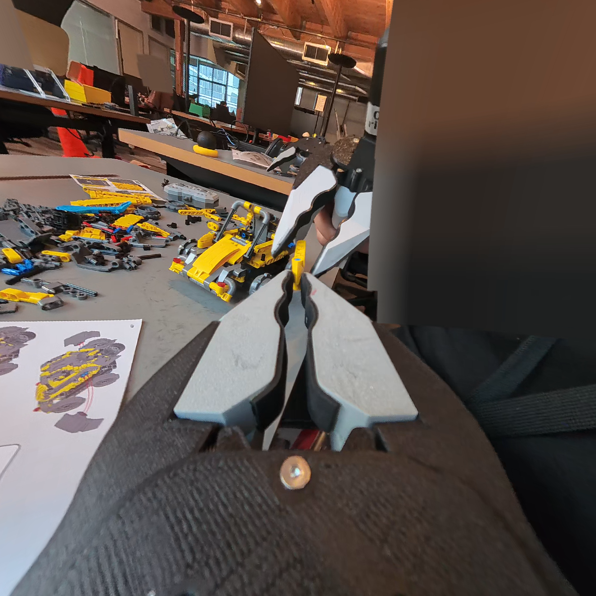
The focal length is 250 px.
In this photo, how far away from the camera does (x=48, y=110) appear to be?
4.898ft

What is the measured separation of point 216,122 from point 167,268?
14.018ft

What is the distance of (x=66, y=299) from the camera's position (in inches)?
9.13

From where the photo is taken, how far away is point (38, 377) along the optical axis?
0.165 metres

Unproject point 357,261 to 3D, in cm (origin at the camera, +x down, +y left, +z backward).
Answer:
(-17.8, -29.1, -123.2)

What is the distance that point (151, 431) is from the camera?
2.37 inches

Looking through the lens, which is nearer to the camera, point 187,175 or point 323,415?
point 323,415

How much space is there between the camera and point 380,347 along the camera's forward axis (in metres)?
0.084

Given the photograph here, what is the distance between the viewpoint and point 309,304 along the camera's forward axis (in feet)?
0.349

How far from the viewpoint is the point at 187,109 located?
401.5cm

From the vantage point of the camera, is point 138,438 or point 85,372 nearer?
point 138,438

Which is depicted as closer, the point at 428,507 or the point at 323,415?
the point at 428,507

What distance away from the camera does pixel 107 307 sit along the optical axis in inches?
9.32

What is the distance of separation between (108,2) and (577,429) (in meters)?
8.513

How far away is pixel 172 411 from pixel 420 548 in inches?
2.32

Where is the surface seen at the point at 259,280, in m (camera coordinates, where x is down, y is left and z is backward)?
(-0.019, 0.043, -0.278)

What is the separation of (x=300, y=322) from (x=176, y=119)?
3719mm

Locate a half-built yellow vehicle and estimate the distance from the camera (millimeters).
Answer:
(225, 258), 283 millimeters
